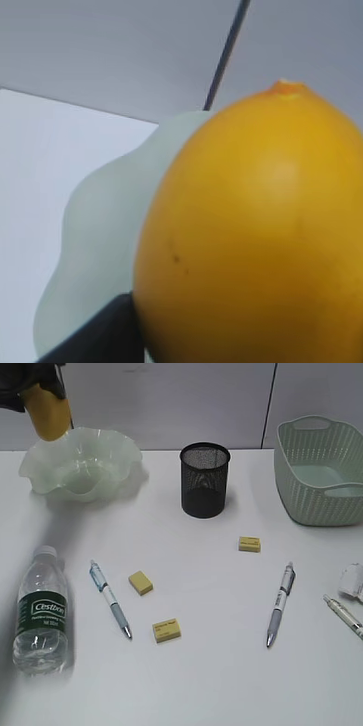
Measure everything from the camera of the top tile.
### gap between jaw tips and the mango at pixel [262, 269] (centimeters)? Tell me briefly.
Roughly 3.8 centimetres.

